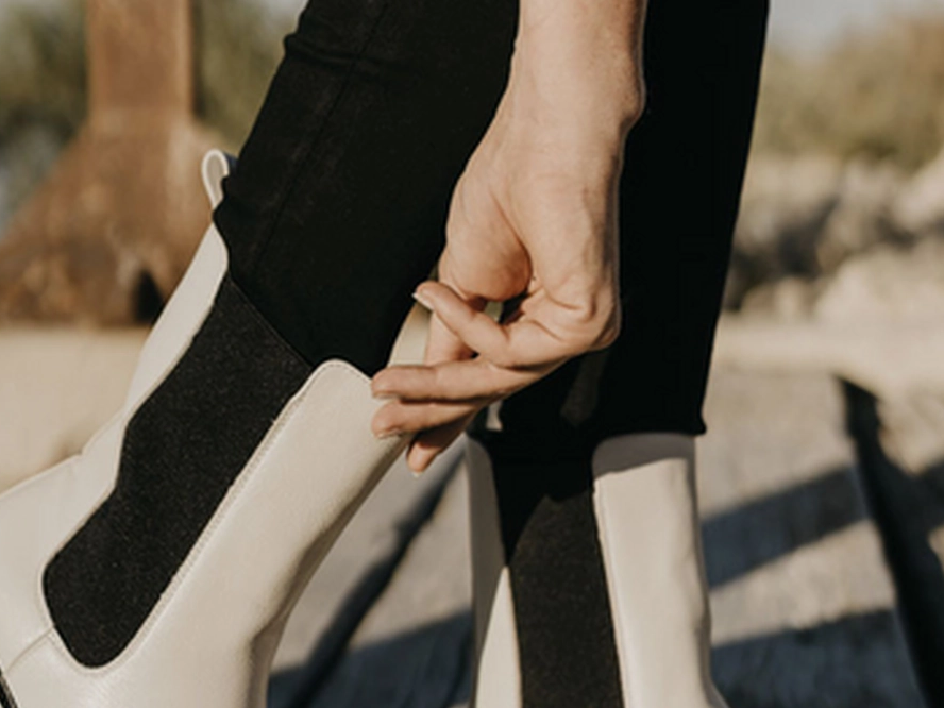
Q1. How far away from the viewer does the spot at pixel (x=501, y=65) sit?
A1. Approximately 86.4 centimeters

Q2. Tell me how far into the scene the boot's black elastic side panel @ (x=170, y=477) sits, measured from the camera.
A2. Approximately 90.8 centimeters

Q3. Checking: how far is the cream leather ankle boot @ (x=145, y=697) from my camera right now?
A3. Approximately 91.3 centimeters

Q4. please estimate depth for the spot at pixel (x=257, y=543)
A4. Approximately 90.4 centimeters

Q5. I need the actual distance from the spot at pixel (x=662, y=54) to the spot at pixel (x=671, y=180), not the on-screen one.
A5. Approximately 5.4 centimeters

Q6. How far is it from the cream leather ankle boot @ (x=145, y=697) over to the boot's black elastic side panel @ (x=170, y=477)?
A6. Approximately 8.9 centimeters

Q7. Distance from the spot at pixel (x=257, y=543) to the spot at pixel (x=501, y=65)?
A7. Approximately 21.1 centimeters

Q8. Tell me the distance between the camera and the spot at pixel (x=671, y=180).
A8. Approximately 98.5 centimeters

